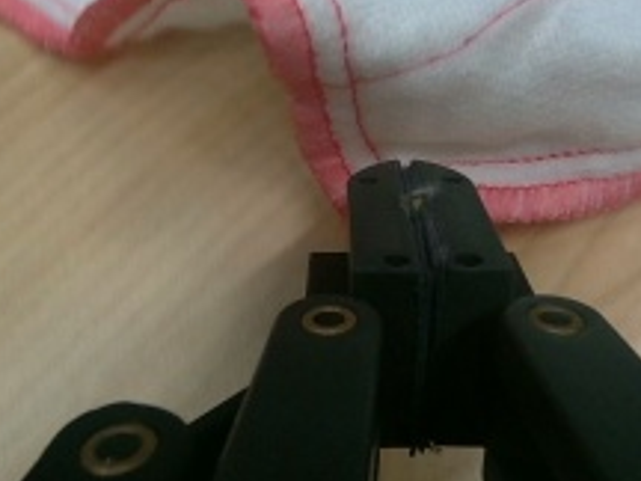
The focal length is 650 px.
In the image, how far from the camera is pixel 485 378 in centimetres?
7.9

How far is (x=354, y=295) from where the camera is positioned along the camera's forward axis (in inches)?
3.10

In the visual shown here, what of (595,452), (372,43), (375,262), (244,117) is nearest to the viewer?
(595,452)

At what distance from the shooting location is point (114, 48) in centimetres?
14.8

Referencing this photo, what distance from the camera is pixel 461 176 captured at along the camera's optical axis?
3.80 inches

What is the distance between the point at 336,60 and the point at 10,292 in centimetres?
7.7

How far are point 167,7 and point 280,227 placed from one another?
55 millimetres

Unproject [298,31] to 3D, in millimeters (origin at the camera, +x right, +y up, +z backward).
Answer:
(-3, 32, -98)

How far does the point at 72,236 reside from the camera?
13.0cm

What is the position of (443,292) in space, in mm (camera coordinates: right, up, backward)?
(15, -6, -77)

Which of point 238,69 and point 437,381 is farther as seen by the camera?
point 238,69

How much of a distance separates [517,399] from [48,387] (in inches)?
3.40

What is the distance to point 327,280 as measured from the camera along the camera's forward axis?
0.089m

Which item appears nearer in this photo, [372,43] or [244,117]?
[372,43]

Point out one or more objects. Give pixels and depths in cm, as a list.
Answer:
- cloth (547, 31): 11.5 cm

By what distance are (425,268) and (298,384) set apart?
0.025m

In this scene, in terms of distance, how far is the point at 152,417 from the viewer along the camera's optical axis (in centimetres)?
6.4

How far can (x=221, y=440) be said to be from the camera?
0.067m
